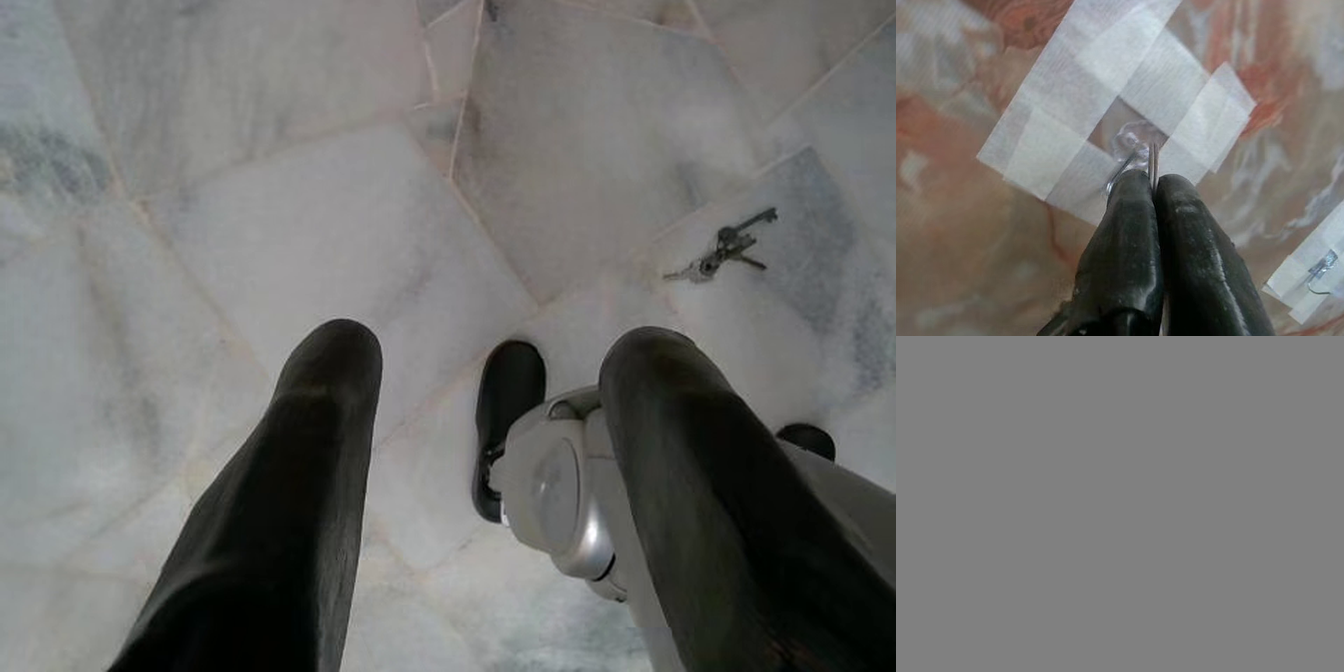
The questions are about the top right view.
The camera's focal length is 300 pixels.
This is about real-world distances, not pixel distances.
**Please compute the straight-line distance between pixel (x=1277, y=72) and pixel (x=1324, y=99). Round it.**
5 cm

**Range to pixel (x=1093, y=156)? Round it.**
13 cm

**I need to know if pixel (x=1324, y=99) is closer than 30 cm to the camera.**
yes

